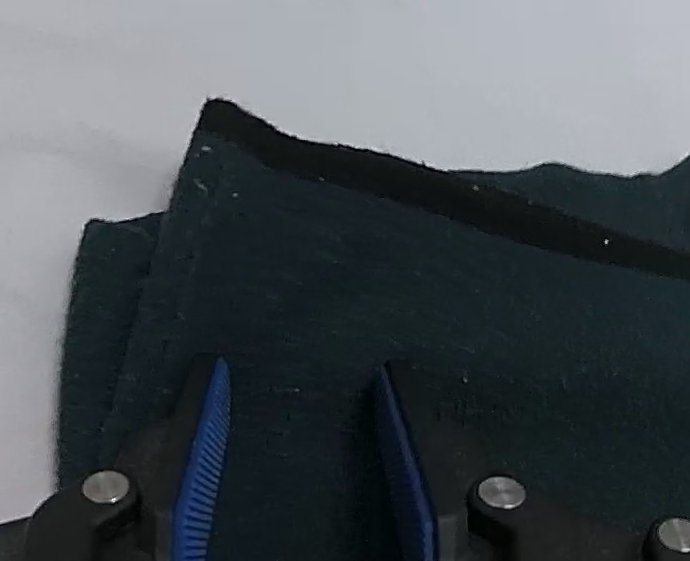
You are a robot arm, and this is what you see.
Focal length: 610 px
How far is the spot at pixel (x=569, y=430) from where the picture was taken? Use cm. 12.7
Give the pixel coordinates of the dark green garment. (x=543, y=355)
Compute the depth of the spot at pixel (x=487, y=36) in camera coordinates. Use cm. 26.1
